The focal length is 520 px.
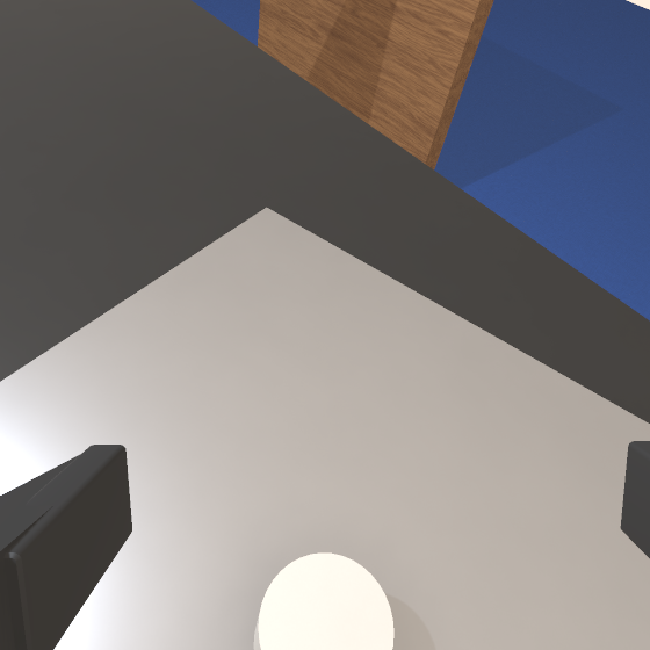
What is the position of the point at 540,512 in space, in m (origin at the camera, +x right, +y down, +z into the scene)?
(0.113, 0.099, 0.275)

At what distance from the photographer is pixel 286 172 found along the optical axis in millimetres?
455

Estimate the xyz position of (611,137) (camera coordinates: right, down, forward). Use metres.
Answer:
(1.170, -0.766, 2.138)

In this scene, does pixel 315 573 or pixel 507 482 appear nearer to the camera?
pixel 315 573

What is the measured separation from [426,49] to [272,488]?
4.264ft

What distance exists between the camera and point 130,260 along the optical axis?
0.353m

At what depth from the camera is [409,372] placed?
325mm

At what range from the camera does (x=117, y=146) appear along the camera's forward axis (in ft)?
1.445

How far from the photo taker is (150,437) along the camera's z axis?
10.58 inches

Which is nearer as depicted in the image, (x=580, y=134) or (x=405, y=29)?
(x=405, y=29)

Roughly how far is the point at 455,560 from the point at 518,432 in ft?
0.297

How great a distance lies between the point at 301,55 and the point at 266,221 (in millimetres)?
1442

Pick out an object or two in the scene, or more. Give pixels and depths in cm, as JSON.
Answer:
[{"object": "cap", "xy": [324, 607], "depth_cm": 20.1}]

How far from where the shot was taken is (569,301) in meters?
0.398

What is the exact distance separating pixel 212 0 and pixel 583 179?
186.6 centimetres

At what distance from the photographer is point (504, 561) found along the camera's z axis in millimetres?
255

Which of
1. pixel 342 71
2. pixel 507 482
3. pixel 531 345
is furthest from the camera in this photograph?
pixel 342 71

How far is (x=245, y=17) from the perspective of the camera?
2.382 meters
